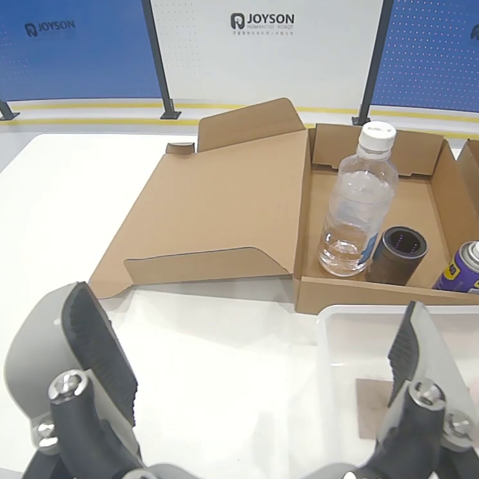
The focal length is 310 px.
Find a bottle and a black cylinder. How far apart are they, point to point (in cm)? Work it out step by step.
Bottle: pixel (367, 177), depth ~ 29.1 cm
Black cylinder: pixel (401, 248), depth ~ 35.8 cm
Gap in the image plane ~ 8.8 cm
Depth gap = 35.8 - 29.1 = 6.7 cm
Straight-line distance = sqrt(gap in the image plane**2 + depth gap**2) = sqrt(8.8**2 + 6.7**2) = 11.1 cm
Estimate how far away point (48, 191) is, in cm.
53.2
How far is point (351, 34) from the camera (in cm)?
188.9
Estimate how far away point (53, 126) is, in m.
2.44
